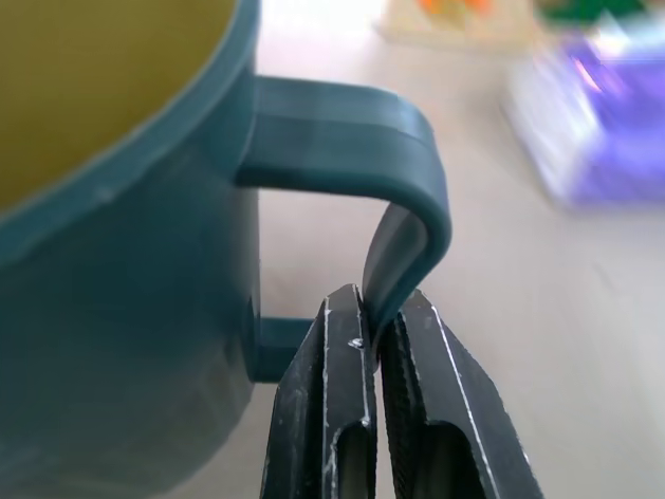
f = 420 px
<question>Ranking the spot at pixel [459, 387] and the spot at pixel [632, 407] by distance from the camera, which comes out farther?</question>
<answer>the spot at pixel [632, 407]</answer>
<question>Please report the distance between the lens and the spot at pixel [294, 386].</question>
<answer>0.065 meters</answer>
<question>The spot at pixel [651, 394] or the spot at pixel [313, 361]: which one is farther away from the camera?</question>
<answer>the spot at pixel [651, 394]</answer>
<question>Report the depth value at the spot at pixel [312, 389].</question>
<answer>0.063 meters</answer>
<question>How far away does the spot at pixel [362, 326] sit from the point where this was shot?</question>
<answer>0.073 meters</answer>
<question>Give the 3D distance separating the spot at pixel [294, 386] and the spot at pixel [313, 361].</question>
<answer>0.005 meters</answer>
